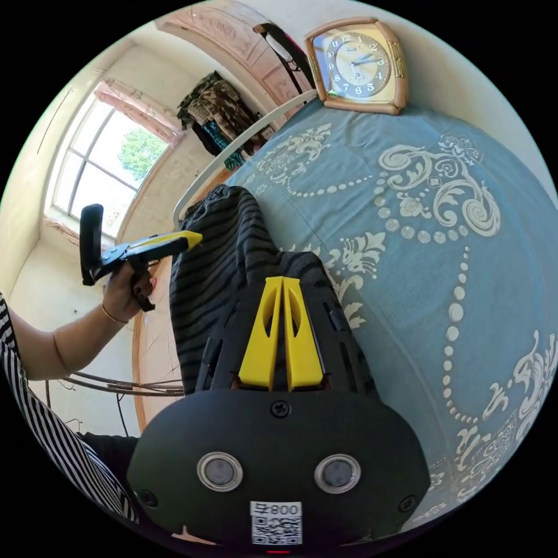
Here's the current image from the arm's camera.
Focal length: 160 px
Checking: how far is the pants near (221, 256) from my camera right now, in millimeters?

It's roughly 284 mm from the lens.

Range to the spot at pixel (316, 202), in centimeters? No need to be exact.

Estimated at 24 cm.

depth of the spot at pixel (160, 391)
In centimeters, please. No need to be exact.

It's 81 cm away.

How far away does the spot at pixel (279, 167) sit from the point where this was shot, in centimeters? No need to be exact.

34 cm, roughly.

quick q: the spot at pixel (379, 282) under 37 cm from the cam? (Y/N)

Y

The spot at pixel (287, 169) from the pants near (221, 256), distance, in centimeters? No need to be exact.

They're about 25 cm apart.

